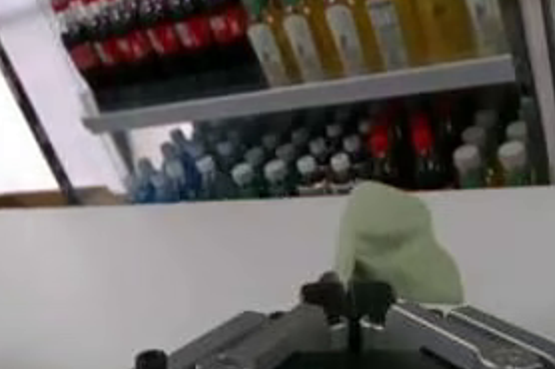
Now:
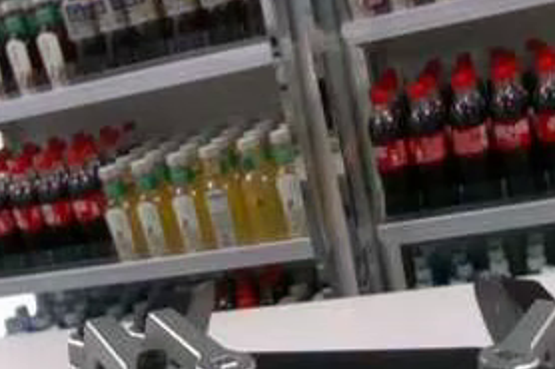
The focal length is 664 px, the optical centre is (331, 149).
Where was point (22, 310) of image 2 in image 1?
[177, 134]
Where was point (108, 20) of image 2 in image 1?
out of view
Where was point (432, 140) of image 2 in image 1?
out of view
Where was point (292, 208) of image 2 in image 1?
[483, 16]
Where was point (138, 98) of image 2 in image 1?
out of view
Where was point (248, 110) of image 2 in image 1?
out of view
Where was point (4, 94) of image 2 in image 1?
out of view
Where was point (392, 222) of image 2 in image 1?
out of view
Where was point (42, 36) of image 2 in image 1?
out of view
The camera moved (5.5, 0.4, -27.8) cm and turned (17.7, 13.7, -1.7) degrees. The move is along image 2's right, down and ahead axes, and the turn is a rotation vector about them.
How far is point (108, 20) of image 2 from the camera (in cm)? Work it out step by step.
Same point in image 1: out of view, so can't triangulate
Depth ≈ 126.4 cm
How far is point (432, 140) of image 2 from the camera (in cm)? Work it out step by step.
Same point in image 1: out of view, so can't triangulate
Depth ≈ 113.9 cm
